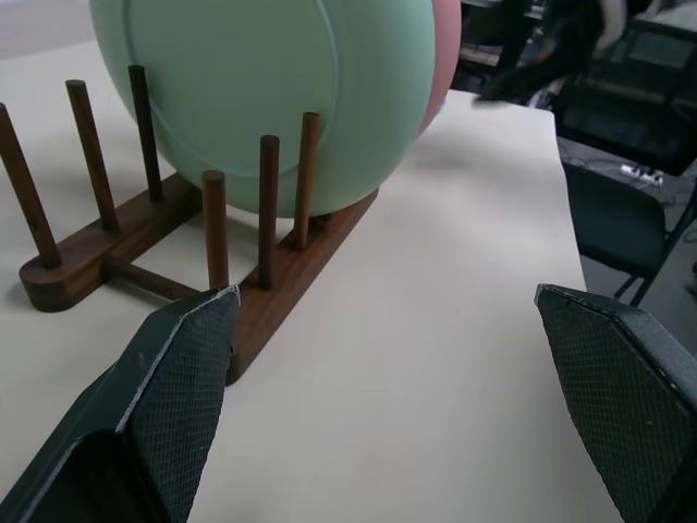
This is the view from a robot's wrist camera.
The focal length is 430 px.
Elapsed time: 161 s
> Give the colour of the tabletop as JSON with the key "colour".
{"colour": "white"}
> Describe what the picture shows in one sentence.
A gripper's two dark, textured fingers reach over a white table where a brown wooden rack holds a green plate with a pink one behind it.
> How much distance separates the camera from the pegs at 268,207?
7.2 in
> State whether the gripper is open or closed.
The gripper is open.
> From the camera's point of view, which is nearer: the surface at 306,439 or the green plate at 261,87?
the surface at 306,439
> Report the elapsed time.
161 seconds
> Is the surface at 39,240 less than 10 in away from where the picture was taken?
yes
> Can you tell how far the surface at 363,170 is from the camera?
8.5 in
